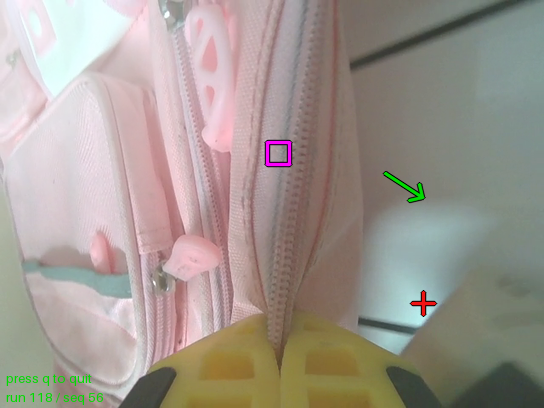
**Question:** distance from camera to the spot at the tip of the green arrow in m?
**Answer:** Approximately 0.11 m

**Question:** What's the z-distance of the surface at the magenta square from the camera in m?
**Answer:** Approximately 0.08 m

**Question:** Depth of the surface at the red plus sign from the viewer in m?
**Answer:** Approximately 0.12 m

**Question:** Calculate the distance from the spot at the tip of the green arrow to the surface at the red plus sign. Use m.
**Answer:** Approximately 0.04 m

